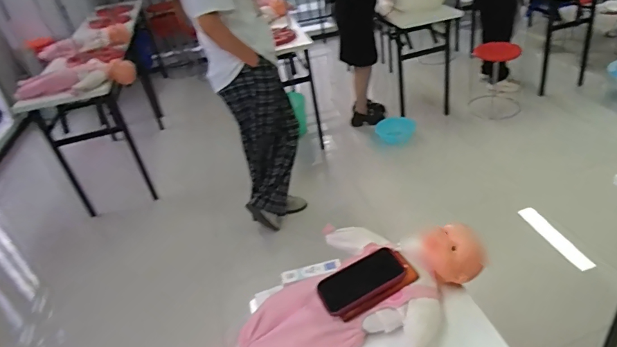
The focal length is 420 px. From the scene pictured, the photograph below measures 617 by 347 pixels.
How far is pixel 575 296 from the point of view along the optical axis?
2292 millimetres

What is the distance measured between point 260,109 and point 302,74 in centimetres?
94.2

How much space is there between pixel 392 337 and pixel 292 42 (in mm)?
1895

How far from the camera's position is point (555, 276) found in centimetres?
233.7

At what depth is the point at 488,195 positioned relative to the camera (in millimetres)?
2390

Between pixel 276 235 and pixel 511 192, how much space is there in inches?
54.61

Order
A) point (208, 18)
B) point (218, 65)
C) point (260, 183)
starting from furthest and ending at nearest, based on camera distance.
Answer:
point (260, 183)
point (218, 65)
point (208, 18)

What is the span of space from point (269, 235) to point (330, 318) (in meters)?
1.49

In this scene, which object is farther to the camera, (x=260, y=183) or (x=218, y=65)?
(x=260, y=183)

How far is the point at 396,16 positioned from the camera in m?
2.36

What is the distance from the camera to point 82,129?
2339 mm

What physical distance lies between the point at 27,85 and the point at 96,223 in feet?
2.71

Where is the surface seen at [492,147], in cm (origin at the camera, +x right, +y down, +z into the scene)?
(105.7, -15.0, 229.6)

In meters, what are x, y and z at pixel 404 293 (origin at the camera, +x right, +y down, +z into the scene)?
(0.175, 0.216, 0.755)

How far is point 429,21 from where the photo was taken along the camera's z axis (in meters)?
2.50

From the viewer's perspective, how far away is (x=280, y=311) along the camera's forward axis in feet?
2.65

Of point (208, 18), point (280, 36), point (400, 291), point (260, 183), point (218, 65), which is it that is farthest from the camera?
point (280, 36)

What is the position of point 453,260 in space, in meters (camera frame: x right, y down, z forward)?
(0.274, 0.164, 0.770)

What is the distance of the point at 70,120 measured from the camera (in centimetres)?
231.4

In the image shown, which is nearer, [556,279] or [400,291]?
[400,291]

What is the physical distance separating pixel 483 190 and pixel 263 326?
76.46 inches

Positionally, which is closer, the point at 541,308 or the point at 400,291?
the point at 400,291

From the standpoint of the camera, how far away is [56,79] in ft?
6.92
